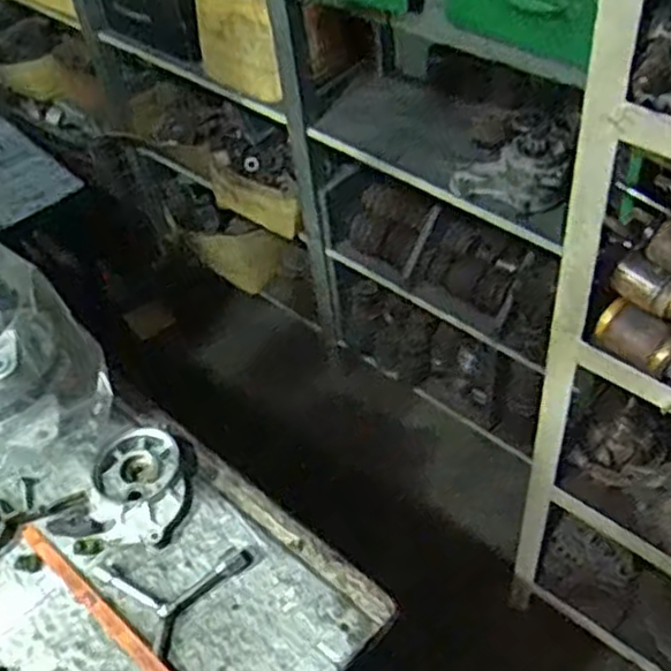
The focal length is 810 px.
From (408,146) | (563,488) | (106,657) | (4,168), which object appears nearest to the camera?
(106,657)

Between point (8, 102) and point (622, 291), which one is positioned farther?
point (8, 102)

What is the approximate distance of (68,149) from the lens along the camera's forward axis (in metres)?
2.132

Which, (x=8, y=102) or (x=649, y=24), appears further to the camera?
(x=8, y=102)

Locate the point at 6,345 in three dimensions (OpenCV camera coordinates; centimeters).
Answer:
(-27.0, 0.8, 67.9)

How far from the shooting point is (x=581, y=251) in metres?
0.863

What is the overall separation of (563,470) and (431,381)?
627mm

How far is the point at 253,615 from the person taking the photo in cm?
67.7

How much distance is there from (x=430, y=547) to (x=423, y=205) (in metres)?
0.961

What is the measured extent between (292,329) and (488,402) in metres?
0.578

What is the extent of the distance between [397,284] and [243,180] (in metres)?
0.405

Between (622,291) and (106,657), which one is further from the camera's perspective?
(622,291)

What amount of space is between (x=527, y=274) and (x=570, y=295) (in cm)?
46.7

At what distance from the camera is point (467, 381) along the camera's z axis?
5.611 feet

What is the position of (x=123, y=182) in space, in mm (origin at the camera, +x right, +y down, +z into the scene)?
(-531, -384, 2075)

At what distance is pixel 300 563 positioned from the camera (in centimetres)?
70.5

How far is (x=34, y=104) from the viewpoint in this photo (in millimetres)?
2148

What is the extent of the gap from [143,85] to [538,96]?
1.000 meters

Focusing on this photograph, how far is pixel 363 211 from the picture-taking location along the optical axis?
160.7 cm

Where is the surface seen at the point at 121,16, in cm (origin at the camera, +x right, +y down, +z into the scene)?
(-45.1, -67.4, 174.9)

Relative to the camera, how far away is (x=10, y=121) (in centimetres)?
219.1

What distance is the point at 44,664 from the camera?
2.196 feet

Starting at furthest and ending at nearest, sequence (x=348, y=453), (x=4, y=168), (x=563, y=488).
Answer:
(x=348, y=453)
(x=4, y=168)
(x=563, y=488)
